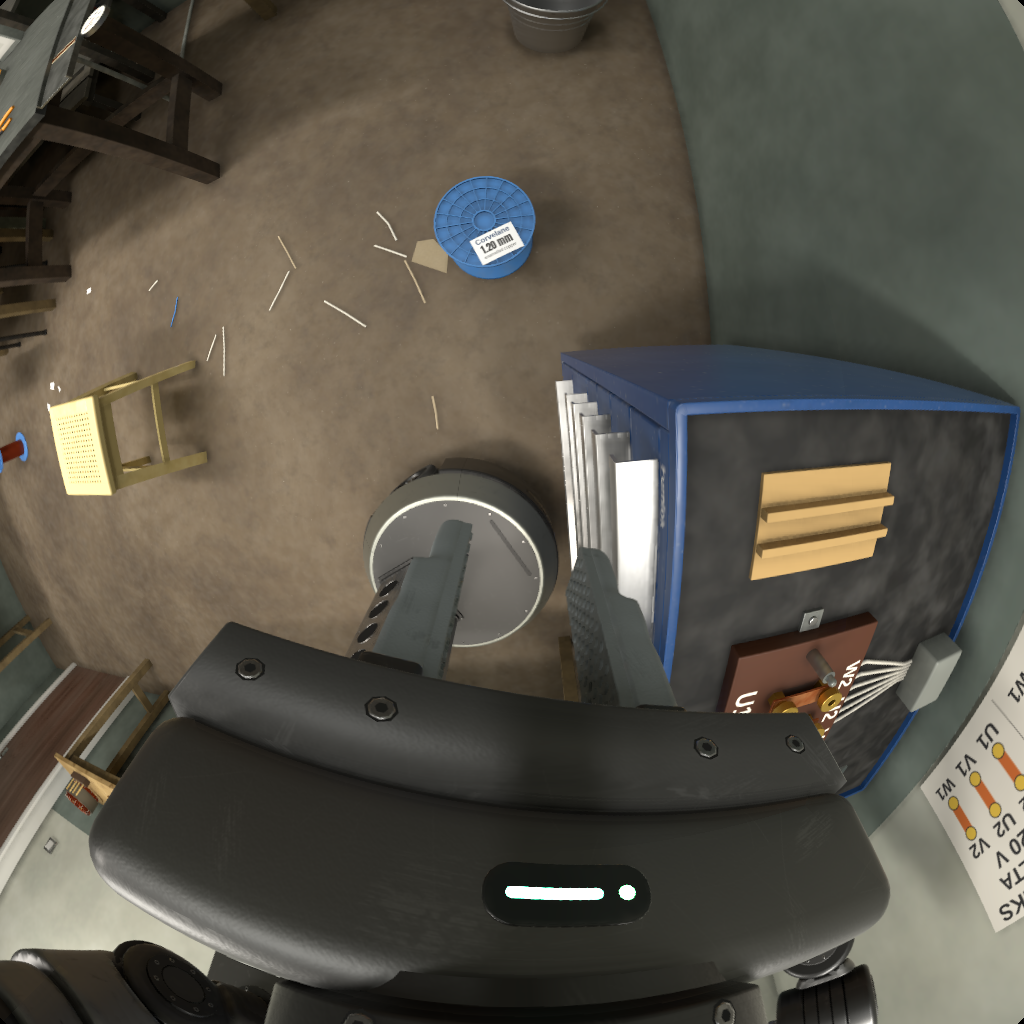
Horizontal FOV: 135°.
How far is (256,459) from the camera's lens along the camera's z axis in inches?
50.54

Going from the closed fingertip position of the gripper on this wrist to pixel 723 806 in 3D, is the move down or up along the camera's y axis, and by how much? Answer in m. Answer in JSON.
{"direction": "down", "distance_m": 0.027}

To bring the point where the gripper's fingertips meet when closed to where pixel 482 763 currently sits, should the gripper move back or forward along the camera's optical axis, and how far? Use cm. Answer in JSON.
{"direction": "back", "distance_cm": 10.2}

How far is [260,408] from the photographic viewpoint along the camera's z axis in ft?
3.987

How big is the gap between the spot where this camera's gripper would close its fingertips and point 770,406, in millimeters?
216

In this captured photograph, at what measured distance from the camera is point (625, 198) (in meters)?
0.960

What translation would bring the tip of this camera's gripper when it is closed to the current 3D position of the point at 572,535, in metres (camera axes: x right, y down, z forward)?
(0.135, 0.037, 0.828)

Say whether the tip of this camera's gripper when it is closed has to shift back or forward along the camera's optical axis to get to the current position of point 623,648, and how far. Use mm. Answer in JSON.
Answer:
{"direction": "back", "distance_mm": 53}

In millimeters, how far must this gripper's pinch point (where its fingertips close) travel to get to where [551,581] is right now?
1057

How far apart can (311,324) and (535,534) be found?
0.901m

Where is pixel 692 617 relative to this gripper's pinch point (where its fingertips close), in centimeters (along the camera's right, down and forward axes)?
(14.6, 7.0, 17.7)

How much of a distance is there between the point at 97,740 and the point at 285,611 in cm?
177.4

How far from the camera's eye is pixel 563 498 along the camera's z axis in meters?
1.318

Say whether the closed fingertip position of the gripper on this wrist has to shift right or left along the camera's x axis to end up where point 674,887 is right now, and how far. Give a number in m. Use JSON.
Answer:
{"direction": "right", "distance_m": 0.016}

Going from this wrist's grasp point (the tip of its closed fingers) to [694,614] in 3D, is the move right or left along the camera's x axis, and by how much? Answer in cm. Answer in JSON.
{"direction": "right", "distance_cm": 14.7}

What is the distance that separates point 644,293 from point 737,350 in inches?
17.06

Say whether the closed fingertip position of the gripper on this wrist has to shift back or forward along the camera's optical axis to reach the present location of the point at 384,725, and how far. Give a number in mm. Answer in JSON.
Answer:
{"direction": "back", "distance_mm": 100}

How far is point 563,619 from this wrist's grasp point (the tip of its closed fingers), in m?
1.406

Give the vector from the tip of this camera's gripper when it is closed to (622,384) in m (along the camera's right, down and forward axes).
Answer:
(0.104, -0.140, 0.246)

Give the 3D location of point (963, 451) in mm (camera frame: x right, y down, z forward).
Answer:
(449, -60, 260)
